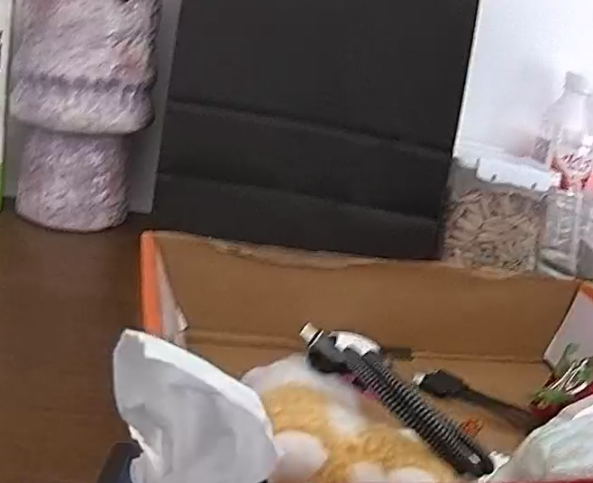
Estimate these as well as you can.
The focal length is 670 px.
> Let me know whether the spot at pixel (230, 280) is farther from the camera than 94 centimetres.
Nope.
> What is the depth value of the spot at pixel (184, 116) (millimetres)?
562 millimetres.
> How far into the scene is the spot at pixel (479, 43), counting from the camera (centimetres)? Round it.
67 centimetres.
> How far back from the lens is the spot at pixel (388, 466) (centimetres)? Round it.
26 centimetres.
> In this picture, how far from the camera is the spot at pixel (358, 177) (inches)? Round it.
23 inches.
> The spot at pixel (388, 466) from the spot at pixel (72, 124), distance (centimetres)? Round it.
41 centimetres.
